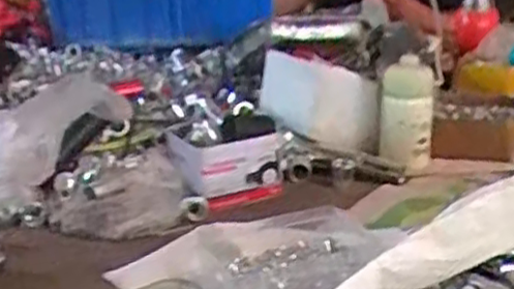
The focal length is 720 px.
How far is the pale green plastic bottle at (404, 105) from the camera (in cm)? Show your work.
Endpoints: (412, 54), (407, 169)
Actual span ≈ 15.1 cm
Span in the image = sqrt((412 - 407)^2 + (169 - 54)^2) = 115 px
Distance from the camera = focal length * actual span / span in the image = 720 * 15.1 / 115 = 94.5 cm
